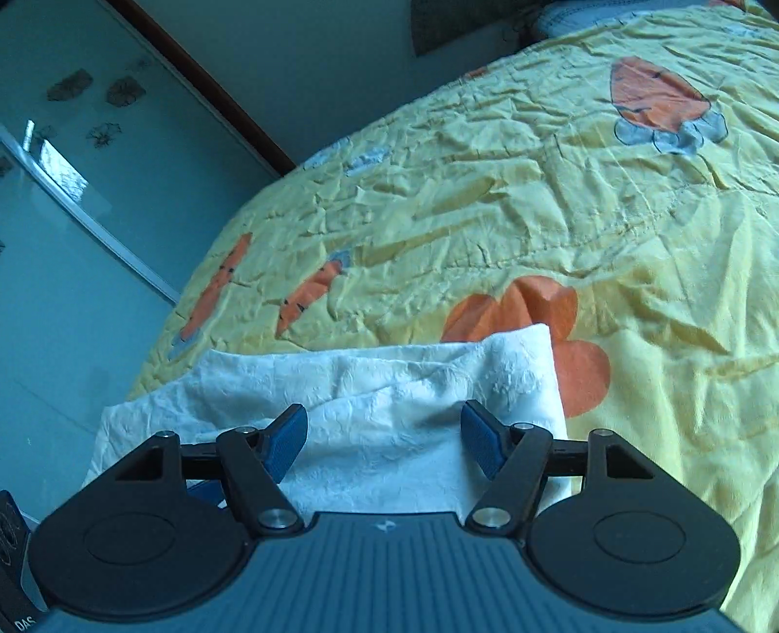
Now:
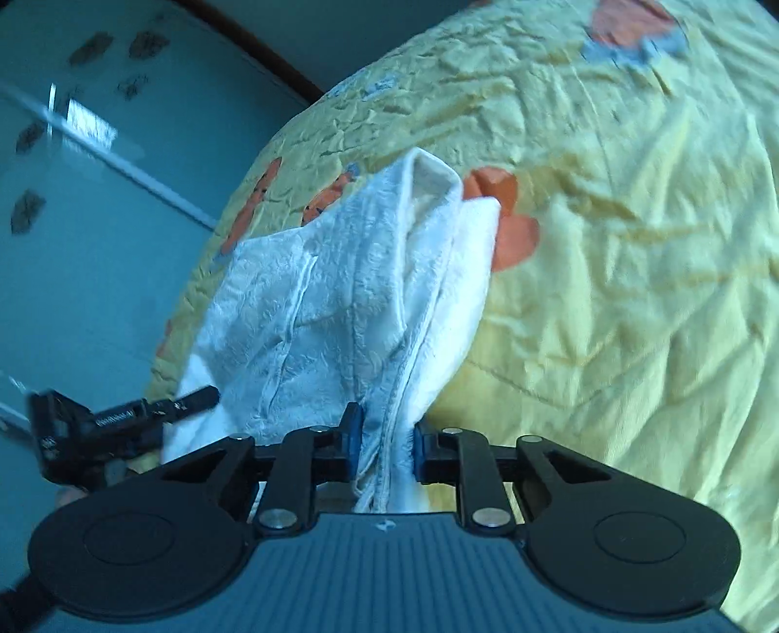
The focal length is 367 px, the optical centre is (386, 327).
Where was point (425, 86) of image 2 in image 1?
[424, 164]
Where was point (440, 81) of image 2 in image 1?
[443, 158]
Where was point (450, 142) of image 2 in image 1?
[470, 236]
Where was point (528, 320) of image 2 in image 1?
hidden
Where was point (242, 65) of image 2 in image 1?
[216, 127]
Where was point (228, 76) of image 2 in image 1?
[201, 138]
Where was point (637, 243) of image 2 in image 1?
[724, 380]
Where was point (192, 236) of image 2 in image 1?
[152, 308]
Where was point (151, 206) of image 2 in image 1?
[111, 269]
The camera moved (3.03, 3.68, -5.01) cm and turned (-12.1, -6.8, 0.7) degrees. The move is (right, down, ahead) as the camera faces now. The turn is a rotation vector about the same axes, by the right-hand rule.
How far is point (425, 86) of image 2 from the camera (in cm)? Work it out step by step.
In image 1: (424, 164)
Lens distortion: too large to triangulate
Depth by eye ~ 33.6 cm
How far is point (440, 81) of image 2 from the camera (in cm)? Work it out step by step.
In image 1: (443, 158)
Lens distortion: too large to triangulate
Depth by eye ~ 31.9 cm
